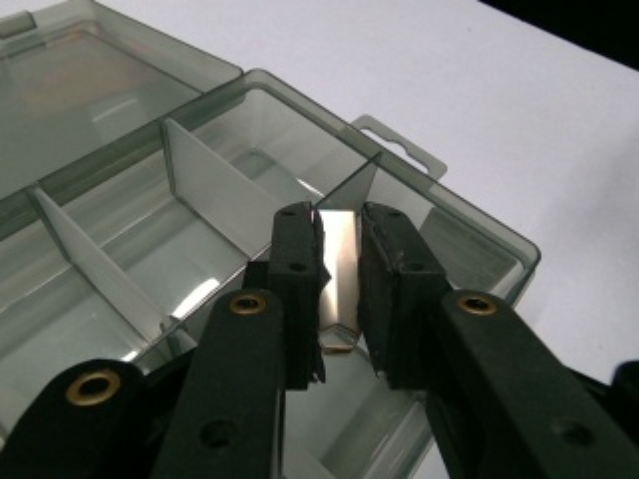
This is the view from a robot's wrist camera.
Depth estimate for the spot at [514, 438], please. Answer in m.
0.050 m.
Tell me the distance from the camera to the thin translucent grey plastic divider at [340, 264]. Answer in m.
0.098 m.
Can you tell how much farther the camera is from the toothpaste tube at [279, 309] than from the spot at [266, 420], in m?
No toothpaste tube in this image.
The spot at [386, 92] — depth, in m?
0.253 m.
